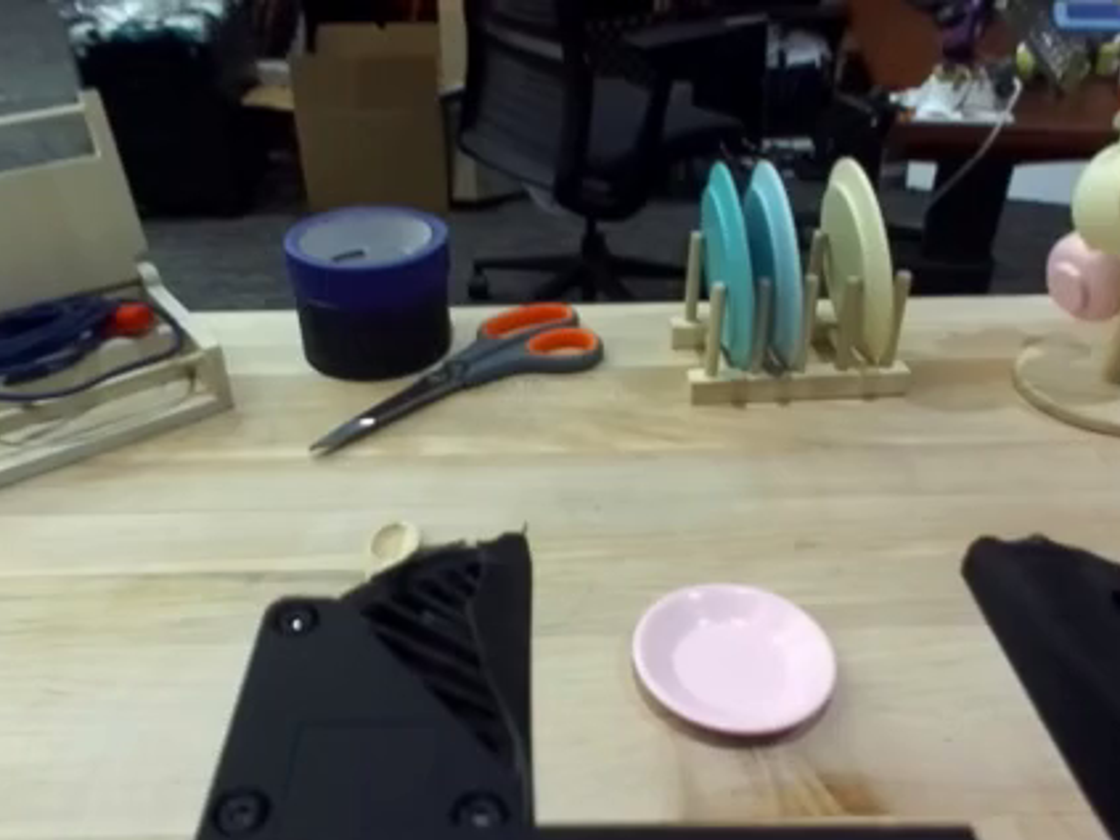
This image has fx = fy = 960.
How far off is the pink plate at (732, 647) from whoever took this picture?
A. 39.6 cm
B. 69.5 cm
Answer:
A
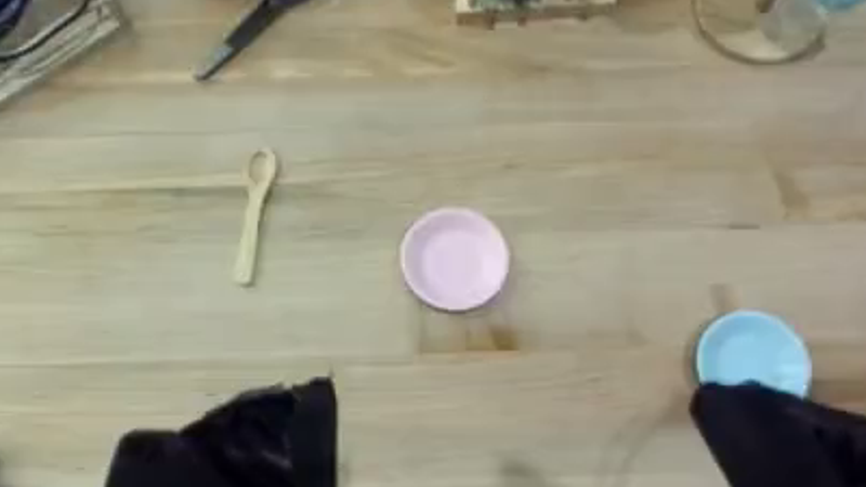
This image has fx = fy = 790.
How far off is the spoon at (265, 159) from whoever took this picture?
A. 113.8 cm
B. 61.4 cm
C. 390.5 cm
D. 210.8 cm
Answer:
B
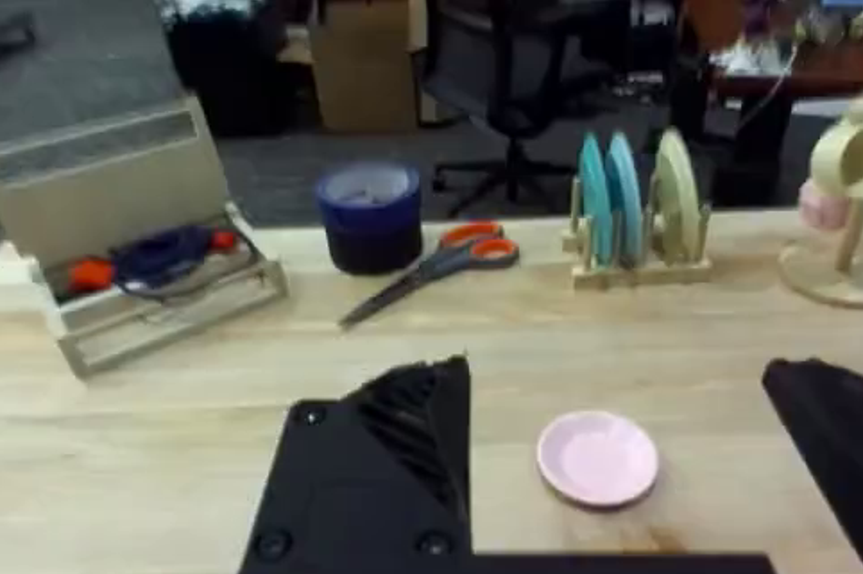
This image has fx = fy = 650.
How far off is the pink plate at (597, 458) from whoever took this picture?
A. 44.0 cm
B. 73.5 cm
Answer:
A
